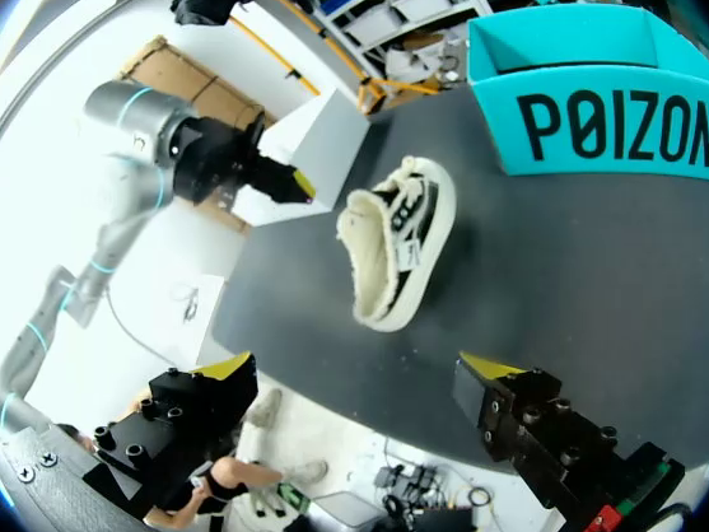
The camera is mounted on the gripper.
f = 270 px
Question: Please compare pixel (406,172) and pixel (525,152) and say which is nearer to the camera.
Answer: pixel (525,152)

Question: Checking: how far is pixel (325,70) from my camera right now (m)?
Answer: 1.81

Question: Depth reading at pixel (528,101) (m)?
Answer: 0.20

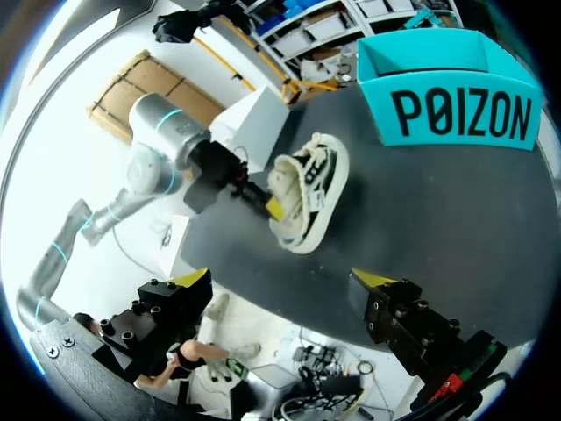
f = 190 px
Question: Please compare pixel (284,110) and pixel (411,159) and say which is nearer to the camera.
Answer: pixel (411,159)

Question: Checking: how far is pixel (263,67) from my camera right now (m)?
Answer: 1.80

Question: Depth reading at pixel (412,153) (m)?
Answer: 0.28

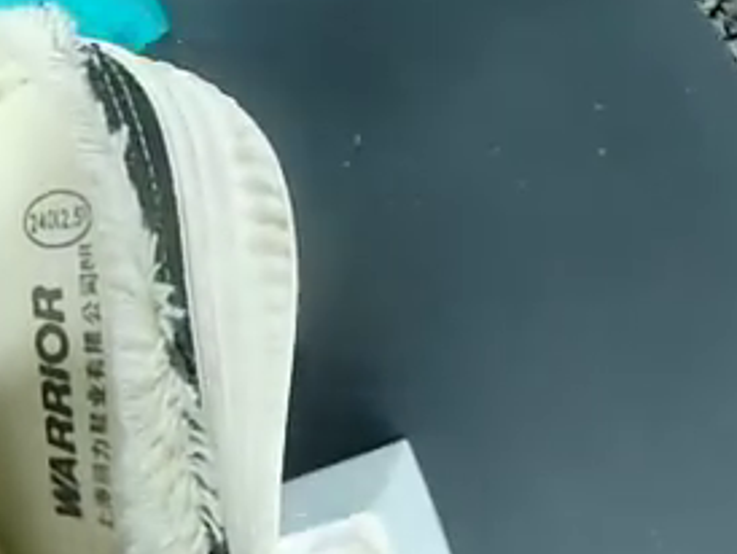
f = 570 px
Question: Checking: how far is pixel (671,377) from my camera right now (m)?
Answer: 0.33

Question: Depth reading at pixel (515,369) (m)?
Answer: 0.35

